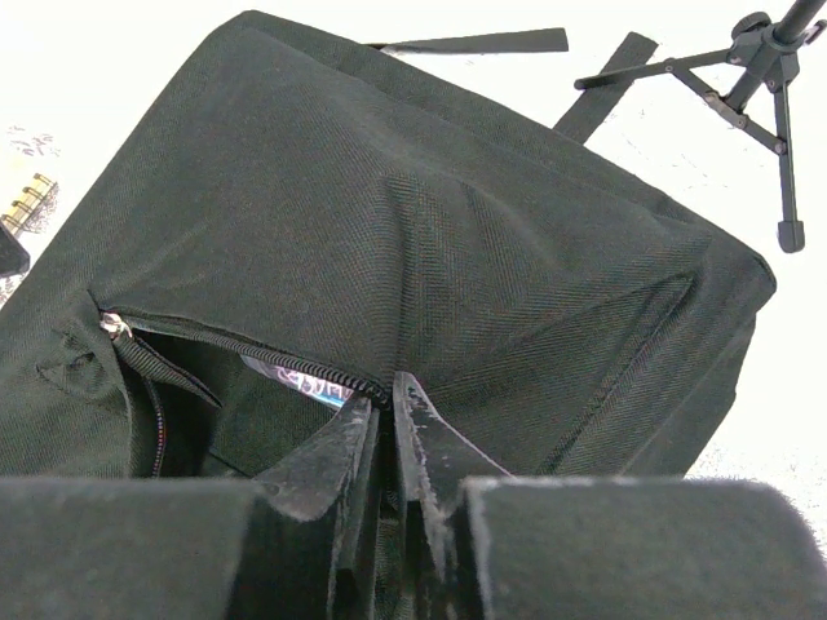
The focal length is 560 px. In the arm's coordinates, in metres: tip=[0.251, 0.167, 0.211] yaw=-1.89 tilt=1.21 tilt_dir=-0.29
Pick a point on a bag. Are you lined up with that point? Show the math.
Bag: pixel (341, 226)
Going straight down, the gripper lands at: (416, 457)
Offset right in the image ≈ -0.016 m
Offset up in the image ≈ 0.054 m
Image right, in the arm's axes = (cos(yaw), sin(yaw)) = (cos(-1.89), sin(-1.89)) = (-0.314, -0.949)
Image up, in the arm's axes = (-sin(yaw), cos(yaw)) = (0.949, -0.314)
Move = offset right * image right + offset up * image up = -0.016 * (-0.314, -0.949) + 0.054 * (0.949, -0.314) = (0.056, -0.002) m
Goal = tip + move = (0.251, 0.167) + (0.056, -0.002) = (0.307, 0.165) m
Length of the move = sqrt(0.056^2 + (-0.002)^2) = 0.056 m
Lined up (within 0.02 m)? 0.056 >= 0.02, so no
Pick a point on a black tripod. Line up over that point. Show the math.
Black tripod: pixel (766, 41)
Going straight down, the gripper lands at: (416, 457)
Offset right in the image ≈ 0.217 m
Offset up in the image ≈ 0.234 m
Image right, in the arm's axes = (cos(yaw), sin(yaw)) = (cos(-1.89), sin(-1.89)) = (-0.314, -0.949)
Image up, in the arm's axes = (-sin(yaw), cos(yaw)) = (0.949, -0.314)
Move = offset right * image right + offset up * image up = 0.217 * (-0.314, -0.949) + 0.234 * (0.949, -0.314) = (0.154, -0.279) m
Goal = tip + move = (0.251, 0.167) + (0.154, -0.279) = (0.405, -0.112) m
Length of the move = sqrt(0.154^2 + (-0.279)^2) = 0.319 m
Lined up to begin with (within 0.02 m)? 0.319 >= 0.02, so no
